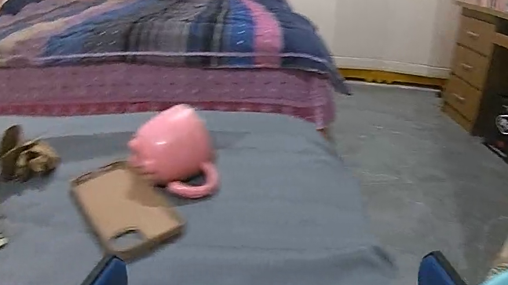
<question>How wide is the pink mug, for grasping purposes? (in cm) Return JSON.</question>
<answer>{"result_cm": 7.8}</answer>
